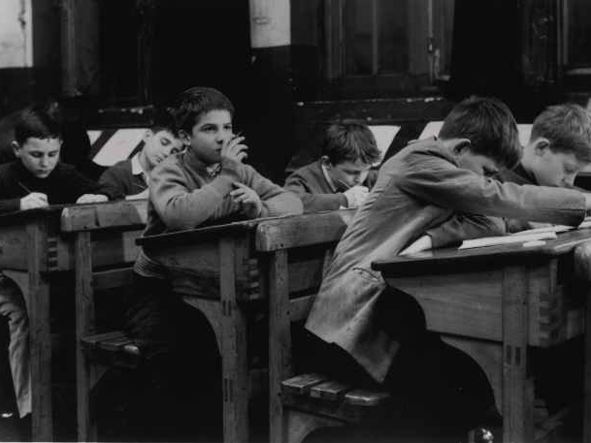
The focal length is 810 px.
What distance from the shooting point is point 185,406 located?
306 centimetres

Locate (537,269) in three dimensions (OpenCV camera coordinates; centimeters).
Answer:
(59, 12, 197)

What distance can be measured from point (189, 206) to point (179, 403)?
0.74 m

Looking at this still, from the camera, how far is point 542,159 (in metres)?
3.17

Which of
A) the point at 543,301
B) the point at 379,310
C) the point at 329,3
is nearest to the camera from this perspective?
the point at 543,301

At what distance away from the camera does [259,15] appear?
17.3 feet

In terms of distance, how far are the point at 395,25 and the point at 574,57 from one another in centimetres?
111

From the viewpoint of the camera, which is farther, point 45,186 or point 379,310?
point 45,186

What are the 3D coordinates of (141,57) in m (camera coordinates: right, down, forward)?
(-1.12, -1.19, 5.87)

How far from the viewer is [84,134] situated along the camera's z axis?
5582 millimetres

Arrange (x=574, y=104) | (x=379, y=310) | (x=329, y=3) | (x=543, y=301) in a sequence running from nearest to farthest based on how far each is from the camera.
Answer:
(x=543, y=301)
(x=379, y=310)
(x=574, y=104)
(x=329, y=3)

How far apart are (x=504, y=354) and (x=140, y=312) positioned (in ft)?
4.72

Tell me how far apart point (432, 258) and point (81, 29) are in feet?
16.3

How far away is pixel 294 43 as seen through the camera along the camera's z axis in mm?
5109

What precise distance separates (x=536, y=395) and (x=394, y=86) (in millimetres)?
2375

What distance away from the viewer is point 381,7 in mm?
4927

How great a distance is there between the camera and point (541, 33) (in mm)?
4192

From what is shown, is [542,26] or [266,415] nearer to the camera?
[266,415]

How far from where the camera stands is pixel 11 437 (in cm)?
352

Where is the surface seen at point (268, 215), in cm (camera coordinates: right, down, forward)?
(-10, -2, 308)

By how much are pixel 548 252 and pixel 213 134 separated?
153cm

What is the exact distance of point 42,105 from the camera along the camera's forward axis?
18.5 feet

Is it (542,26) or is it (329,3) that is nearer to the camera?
(542,26)
